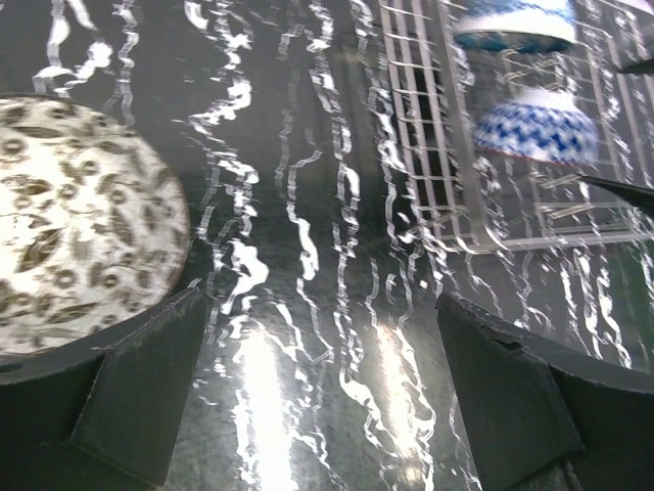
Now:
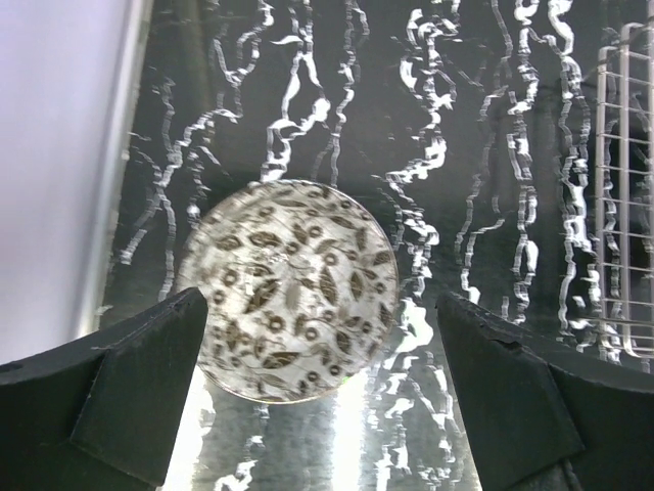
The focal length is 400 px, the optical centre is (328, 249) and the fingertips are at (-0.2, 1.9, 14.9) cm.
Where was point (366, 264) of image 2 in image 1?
[151, 191]
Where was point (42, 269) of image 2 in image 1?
out of view
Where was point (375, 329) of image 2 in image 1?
[171, 255]
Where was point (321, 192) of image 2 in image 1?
[65, 108]
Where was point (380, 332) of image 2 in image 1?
[176, 257]
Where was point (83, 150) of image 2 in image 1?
out of view
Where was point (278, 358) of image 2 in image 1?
[70, 312]
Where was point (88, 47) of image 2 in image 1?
out of view
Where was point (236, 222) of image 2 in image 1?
out of view
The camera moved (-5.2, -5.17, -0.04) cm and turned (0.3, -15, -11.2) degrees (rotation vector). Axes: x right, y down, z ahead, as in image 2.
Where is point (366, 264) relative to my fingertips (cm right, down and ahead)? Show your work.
Match in image 1: (151, 191)
Lens distortion: small
Corrected for the turn = (151, 191) rotated by (-0.3, 15, 11.2) degrees = (278, 176)
Disparity in x = 278 - 366 = -88 px
Pixels from centre = 278 - 328 = -50 px
Depth = (focal length × move right - pixels from centre × move ahead) / disparity = (400 × (-5.2) - (-50) × (-0.04)) / (-88) = (-2080 - 2) / (-88) = -2082 / (-88) = 23.7 cm
Right of the camera = (x - centre x) × depth / focal length = (366 - 328) × 23.7 / 400 = 2.3 cm
Down from the camera = (y - centre y) × depth / focal length = (264 - 249) × 23.7 / 400 = 0.9 cm
Offset = (right, down, depth) - fingertips = (2.3, 0.9, 23.7) - (-0.2, 1.9, 14.9) = (2.5, -1.0, 8.8) cm
If I closed now, would that point be between the fingertips? no
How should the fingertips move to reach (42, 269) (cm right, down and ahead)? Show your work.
Match in image 1: out of view, so can't triangulate
Depth ≈ 24.4 cm
Right of the camera ≈ -17.7 cm
Down from the camera ≈ 1.3 cm
Offset = (right, down, depth) - fingertips = (-17.7, 1.3, 24.4) - (-0.2, 1.9, 14.9) = (-17.5, -0.6, 9.5) cm
If I closed now, would that point be between the fingertips? no
